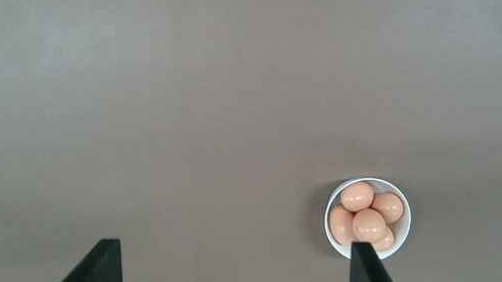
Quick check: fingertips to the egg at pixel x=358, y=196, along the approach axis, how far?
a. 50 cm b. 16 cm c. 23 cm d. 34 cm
d. 34 cm

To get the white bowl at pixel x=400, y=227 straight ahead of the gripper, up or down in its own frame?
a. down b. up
a. down

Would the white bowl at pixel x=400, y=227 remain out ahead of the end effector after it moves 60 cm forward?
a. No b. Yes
a. No

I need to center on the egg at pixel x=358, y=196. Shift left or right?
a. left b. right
b. right

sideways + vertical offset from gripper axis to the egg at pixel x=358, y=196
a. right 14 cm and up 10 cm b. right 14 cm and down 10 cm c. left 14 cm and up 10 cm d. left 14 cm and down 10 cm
b. right 14 cm and down 10 cm

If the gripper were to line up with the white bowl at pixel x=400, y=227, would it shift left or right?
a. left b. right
b. right

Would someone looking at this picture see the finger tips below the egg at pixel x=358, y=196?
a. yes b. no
a. yes

